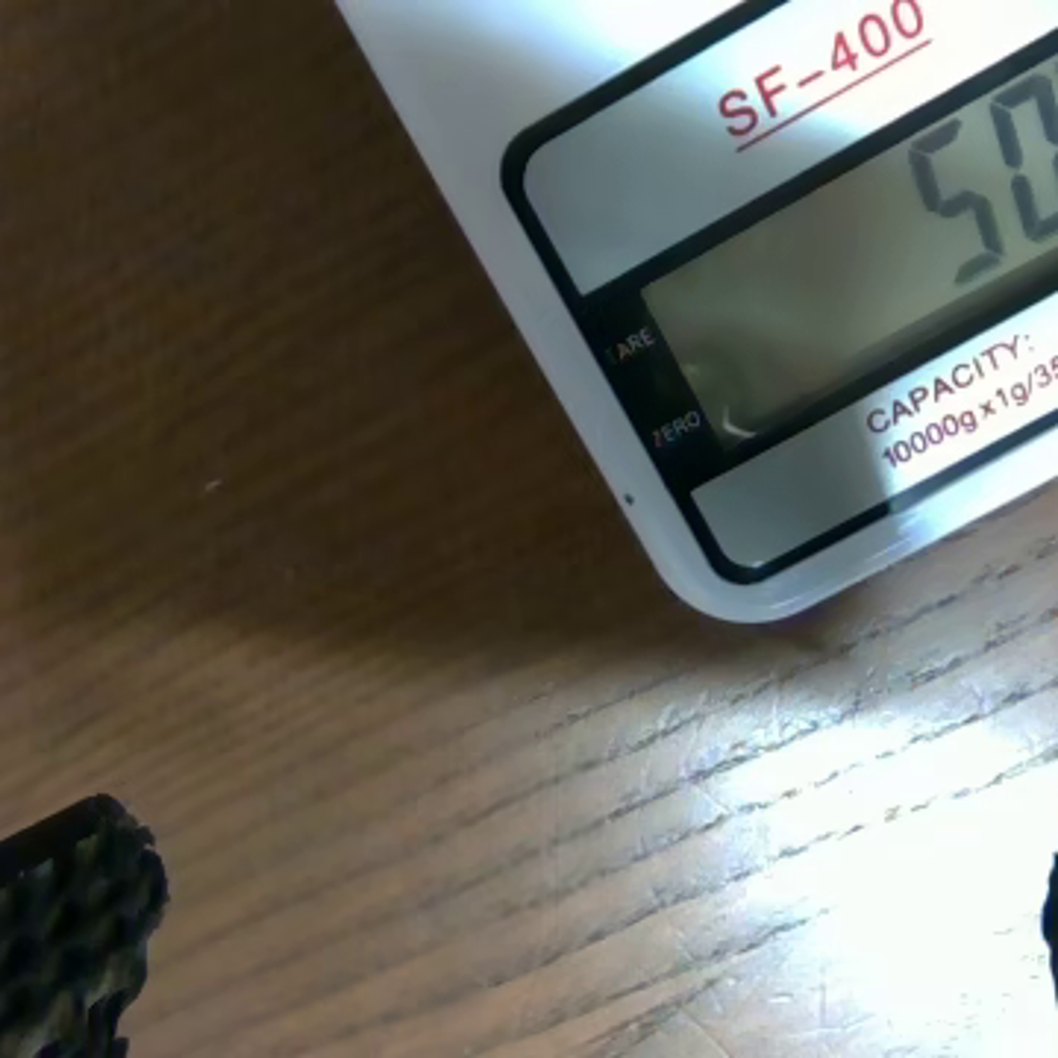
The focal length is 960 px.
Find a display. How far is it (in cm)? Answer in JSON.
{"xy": [962, 210], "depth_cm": 10.2}
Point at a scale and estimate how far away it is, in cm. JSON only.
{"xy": [894, 236], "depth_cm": 10.2}
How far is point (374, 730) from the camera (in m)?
0.134
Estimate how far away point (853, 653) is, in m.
0.132
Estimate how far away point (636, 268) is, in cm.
10.1
